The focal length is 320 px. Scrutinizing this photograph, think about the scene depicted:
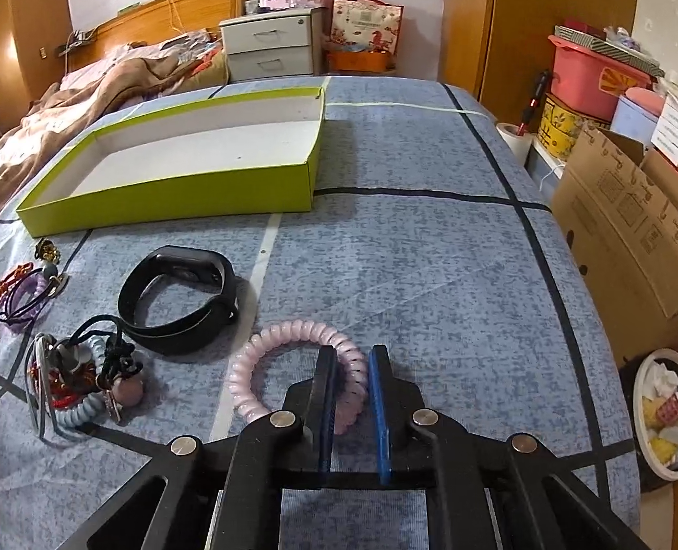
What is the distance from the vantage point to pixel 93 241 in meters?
0.181

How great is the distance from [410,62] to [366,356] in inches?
72.00

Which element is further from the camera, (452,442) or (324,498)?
(324,498)

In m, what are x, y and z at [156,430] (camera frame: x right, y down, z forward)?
(-0.075, 0.063, 0.104)

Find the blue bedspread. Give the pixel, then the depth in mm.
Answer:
(430, 265), 157 mm

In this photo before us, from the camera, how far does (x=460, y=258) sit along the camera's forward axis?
160 mm

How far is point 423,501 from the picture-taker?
3.48 inches

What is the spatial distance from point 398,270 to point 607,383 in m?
0.123

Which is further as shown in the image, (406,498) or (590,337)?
(590,337)

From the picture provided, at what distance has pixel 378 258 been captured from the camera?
0.161 metres

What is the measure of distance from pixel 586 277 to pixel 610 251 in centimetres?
8.8

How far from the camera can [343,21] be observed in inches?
47.26

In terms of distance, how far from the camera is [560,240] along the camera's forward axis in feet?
0.555

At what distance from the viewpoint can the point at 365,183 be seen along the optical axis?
205 millimetres

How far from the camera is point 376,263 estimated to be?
158mm

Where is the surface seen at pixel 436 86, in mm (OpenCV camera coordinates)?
(124, -246, 353)

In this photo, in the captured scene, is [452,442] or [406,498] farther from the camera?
[406,498]

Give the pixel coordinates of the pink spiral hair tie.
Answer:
(295, 369)

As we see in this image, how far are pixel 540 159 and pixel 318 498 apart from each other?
42.83 inches
